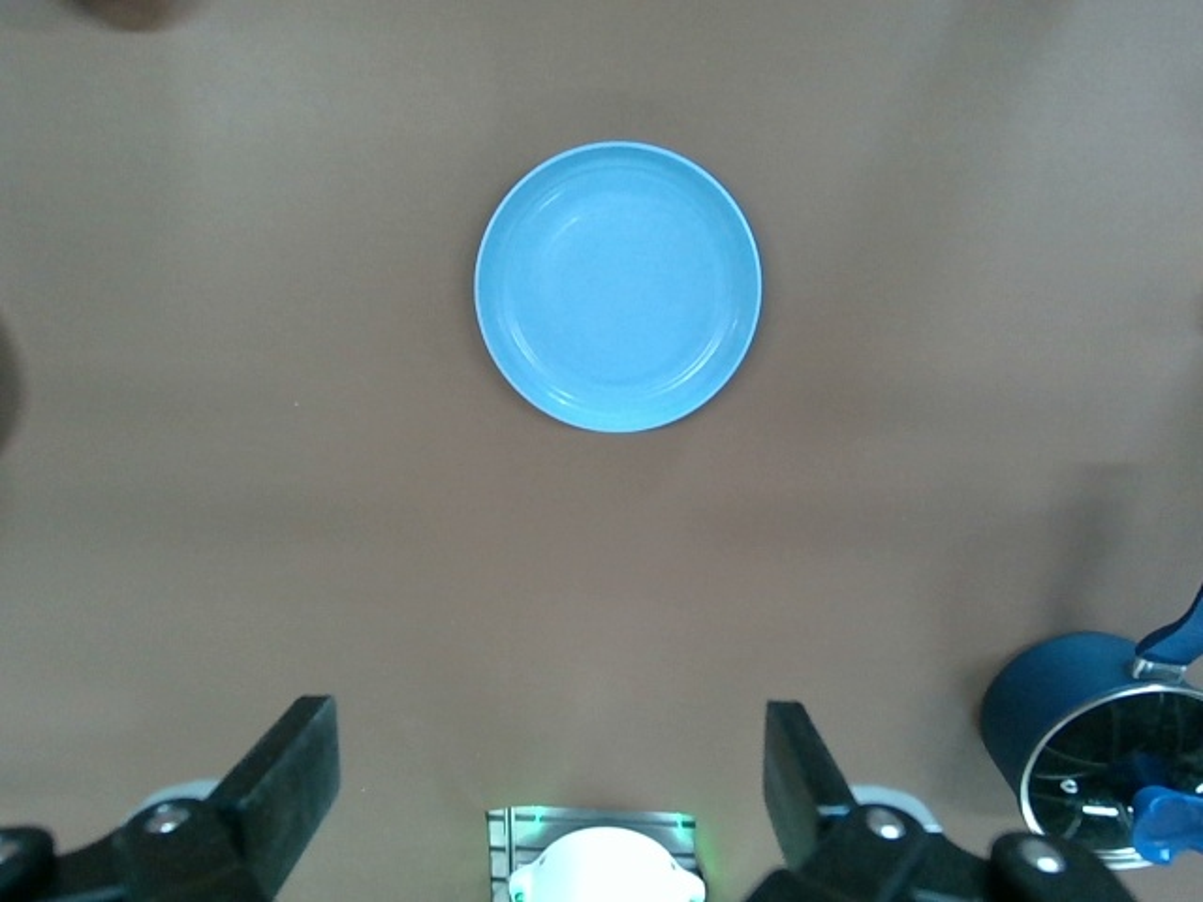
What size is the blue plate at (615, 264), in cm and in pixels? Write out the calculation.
True size ≈ 20.0 cm
Edge pixels: (618, 143), (618, 431)
Size in the image = 431 - 143 = 288 px
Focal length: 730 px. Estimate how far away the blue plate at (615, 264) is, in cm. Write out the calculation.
Depth = focal length × true size / size in the image = 730 × 20.0 / 288 = 50.7 cm
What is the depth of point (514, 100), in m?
0.49
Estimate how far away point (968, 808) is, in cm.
66.1
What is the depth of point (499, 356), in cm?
53.1
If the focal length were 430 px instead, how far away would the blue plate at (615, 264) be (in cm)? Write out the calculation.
Depth = focal length × true size / size in the image = 430 × 20.0 / 288 = 29.9 cm
